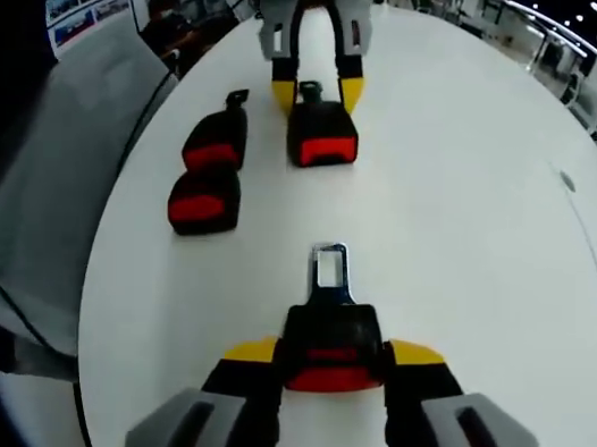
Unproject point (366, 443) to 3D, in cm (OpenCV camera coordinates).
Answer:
(3.5, 12.6, 9.0)

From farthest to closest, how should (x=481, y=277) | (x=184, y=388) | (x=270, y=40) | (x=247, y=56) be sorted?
(x=247, y=56), (x=270, y=40), (x=481, y=277), (x=184, y=388)

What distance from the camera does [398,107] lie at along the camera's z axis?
0.805 ft

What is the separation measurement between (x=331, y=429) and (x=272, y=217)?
14.7cm

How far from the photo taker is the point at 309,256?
0.156 m

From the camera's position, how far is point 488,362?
0.103 meters

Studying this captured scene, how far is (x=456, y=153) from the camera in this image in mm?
201

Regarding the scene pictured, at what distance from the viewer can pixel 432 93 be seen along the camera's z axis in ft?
0.885

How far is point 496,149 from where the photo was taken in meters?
0.207

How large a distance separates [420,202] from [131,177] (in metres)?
0.290

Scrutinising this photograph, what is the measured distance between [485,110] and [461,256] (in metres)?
0.284

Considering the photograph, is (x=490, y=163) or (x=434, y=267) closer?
(x=434, y=267)

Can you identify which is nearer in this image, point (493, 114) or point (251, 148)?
point (251, 148)

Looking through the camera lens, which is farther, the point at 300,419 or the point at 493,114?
the point at 493,114

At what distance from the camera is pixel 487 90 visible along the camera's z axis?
0.996 feet

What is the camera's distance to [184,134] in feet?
0.800

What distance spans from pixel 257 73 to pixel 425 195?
30.5cm

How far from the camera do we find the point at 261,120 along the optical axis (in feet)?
0.786

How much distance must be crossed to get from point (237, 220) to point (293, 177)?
5.9cm

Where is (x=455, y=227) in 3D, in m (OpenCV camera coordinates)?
(0.121, 0.002, 0.158)

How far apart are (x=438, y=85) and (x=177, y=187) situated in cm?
38.3

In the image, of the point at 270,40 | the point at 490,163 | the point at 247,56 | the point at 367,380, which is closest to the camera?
the point at 367,380

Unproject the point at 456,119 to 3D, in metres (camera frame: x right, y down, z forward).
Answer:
(0.195, -0.137, 0.236)
